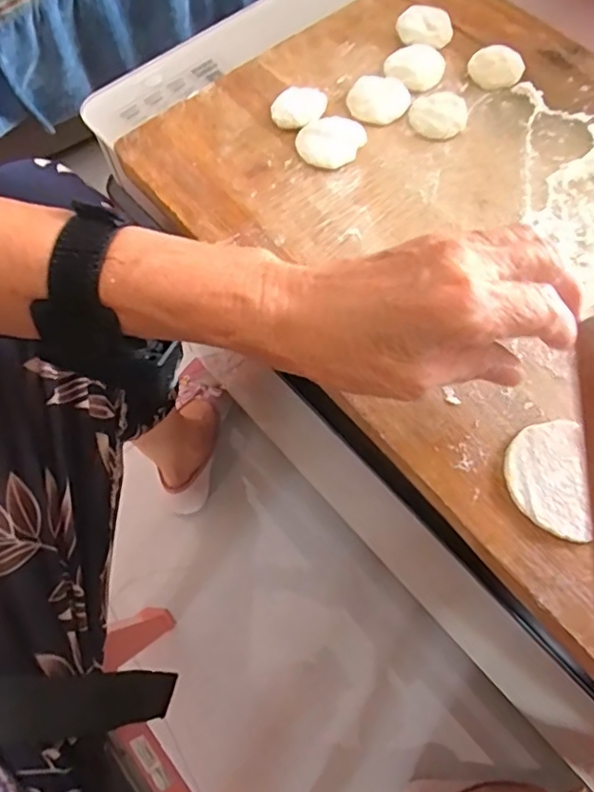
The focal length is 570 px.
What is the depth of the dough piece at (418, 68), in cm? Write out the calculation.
Edge pixels: (382, 68), (445, 68)
Real span ≈ 4.4 cm
Apparent span = 445 - 382 = 63 px
Distance from the camera = focal length · real span / apparent span = 570 · 4.4 / 63 = 39.8 cm
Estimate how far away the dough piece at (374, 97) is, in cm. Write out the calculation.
Edge pixels: (345, 100), (411, 100)
Real span ≈ 4.4 cm
Apparent span = 411 - 345 = 66 px
Distance from the camera = focal length · real span / apparent span = 570 · 4.4 / 66 = 38.0 cm
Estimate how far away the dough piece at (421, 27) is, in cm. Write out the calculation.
Edge pixels: (395, 27), (452, 27)
Real span ≈ 4.1 cm
Apparent span = 452 - 395 = 57 px
Distance from the camera = focal length · real span / apparent span = 570 · 4.1 / 57 = 41.0 cm
